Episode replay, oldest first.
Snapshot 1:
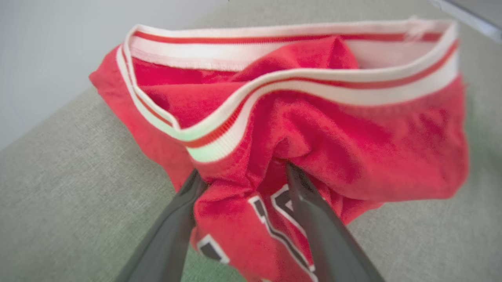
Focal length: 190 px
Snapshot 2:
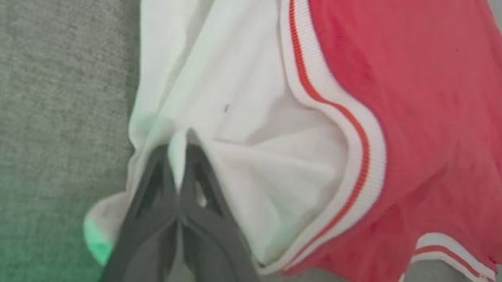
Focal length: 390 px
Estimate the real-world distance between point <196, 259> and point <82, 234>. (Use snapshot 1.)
I'd say 0.083m.
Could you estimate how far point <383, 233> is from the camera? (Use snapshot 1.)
Its depth is about 0.145m.
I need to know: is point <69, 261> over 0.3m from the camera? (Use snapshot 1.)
Nope.
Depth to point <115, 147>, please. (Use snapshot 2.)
Roughly 0.098m from the viewpoint.
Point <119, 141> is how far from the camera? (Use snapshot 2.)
I'd estimate 0.099m.
